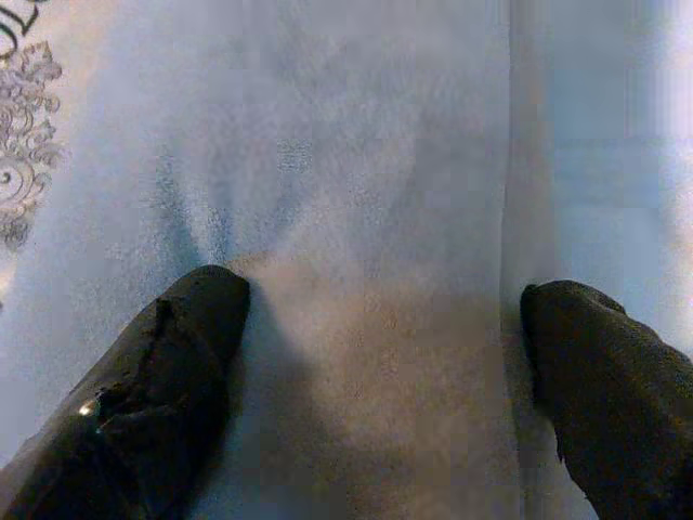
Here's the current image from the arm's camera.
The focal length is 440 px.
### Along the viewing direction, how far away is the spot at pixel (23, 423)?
about 9.2 centimetres

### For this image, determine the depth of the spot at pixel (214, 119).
about 10.5 centimetres

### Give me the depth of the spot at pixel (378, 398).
about 8.5 centimetres

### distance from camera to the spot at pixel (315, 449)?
about 8.3 centimetres

